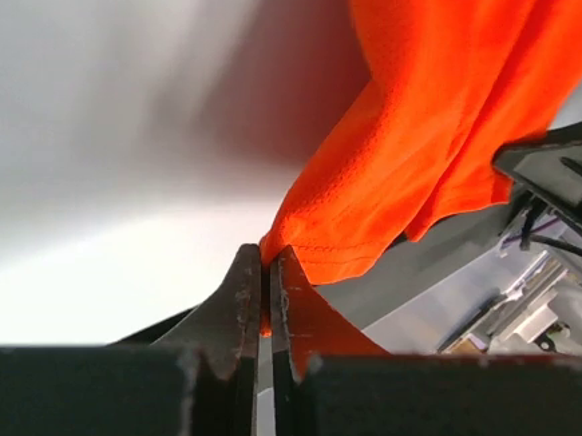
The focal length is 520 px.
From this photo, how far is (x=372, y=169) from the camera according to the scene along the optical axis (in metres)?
0.155

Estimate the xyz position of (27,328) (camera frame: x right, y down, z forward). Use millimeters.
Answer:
(-82, 34, 159)

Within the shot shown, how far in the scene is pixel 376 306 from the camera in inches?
15.96

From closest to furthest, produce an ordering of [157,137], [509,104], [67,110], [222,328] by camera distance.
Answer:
1. [222,328]
2. [67,110]
3. [157,137]
4. [509,104]

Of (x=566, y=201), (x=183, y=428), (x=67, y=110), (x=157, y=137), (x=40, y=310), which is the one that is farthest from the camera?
(x=566, y=201)

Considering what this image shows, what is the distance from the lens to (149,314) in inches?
7.94

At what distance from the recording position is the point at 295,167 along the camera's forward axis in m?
0.190

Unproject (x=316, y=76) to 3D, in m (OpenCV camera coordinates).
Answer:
(0.008, -0.044, 0.159)

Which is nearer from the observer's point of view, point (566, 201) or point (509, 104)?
point (509, 104)

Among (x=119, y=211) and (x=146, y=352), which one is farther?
(x=119, y=211)

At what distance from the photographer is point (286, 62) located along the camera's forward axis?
0.478 ft

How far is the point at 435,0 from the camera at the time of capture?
0.148 meters

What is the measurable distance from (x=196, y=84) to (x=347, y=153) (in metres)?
0.047

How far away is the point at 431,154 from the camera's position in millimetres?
206

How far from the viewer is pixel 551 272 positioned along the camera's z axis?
1348 mm

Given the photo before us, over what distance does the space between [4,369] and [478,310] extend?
0.940 metres

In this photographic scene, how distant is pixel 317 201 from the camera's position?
147 millimetres

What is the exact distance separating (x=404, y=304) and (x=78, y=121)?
390mm

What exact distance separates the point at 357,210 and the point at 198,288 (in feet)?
0.246

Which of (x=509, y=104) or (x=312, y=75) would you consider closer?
(x=312, y=75)

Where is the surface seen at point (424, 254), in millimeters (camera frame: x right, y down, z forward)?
(98, 26, 389)

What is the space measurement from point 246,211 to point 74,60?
0.317 ft

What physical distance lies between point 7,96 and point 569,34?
21.0 centimetres
